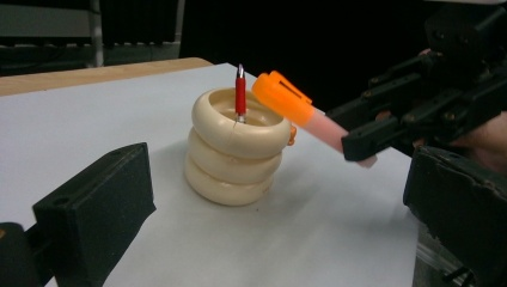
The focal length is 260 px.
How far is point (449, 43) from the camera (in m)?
0.19
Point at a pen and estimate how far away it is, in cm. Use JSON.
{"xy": [239, 95], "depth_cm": 28.2}
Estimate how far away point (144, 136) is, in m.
0.34
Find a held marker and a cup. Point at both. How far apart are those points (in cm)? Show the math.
Held marker: at (287, 99), depth ≈ 16.0 cm
Cup: at (236, 156), depth ≈ 23.8 cm
Difference in the image plane ≈ 5.3 cm
Depth difference = 23.8 - 16.0 = 7.8 cm
Total distance = √(difference in the image plane² + depth difference²) = √(5.3² + 7.8²) = 9.4 cm
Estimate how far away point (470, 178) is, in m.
0.06
